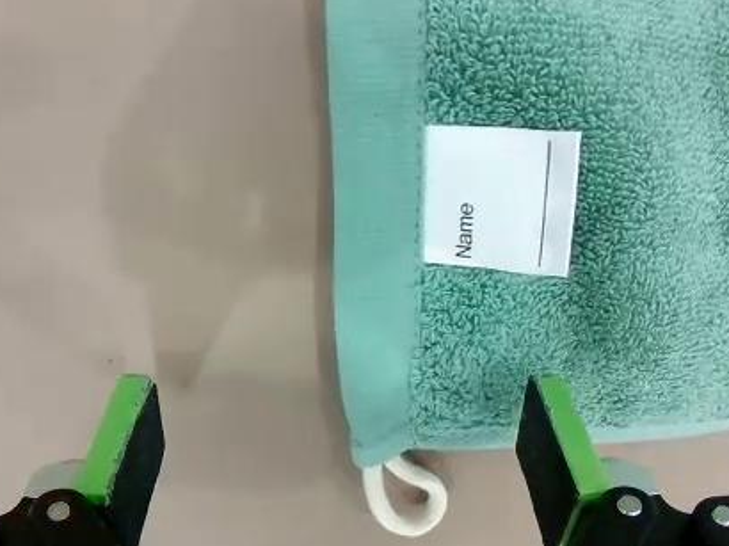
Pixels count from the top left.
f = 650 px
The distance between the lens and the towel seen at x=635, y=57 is 120mm.
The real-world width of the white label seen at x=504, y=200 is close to 32mm.
